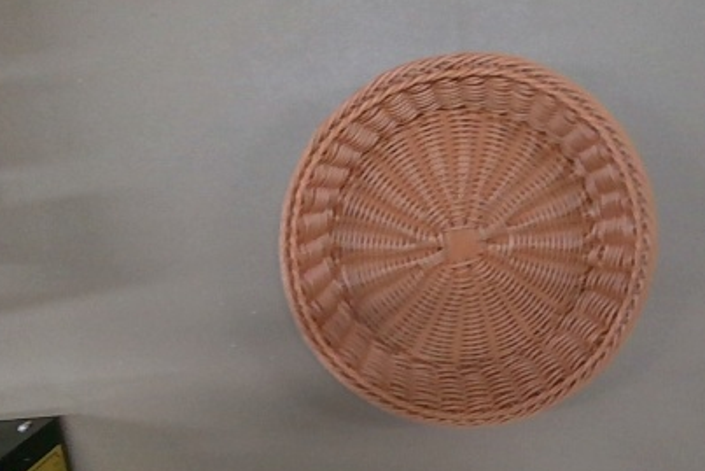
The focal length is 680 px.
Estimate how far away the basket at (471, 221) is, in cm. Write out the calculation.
Actual size ≈ 28.8 cm
Opposite edges: (282, 239), (653, 239)
Size in the image = 653 − 282 = 371 px
Distance from the camera = focal length × actual size ÷ size in the image = 680 × 28.8 ÷ 371 = 52.8 cm
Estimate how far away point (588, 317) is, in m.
0.565
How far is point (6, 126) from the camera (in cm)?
57.0
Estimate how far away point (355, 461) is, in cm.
63.0
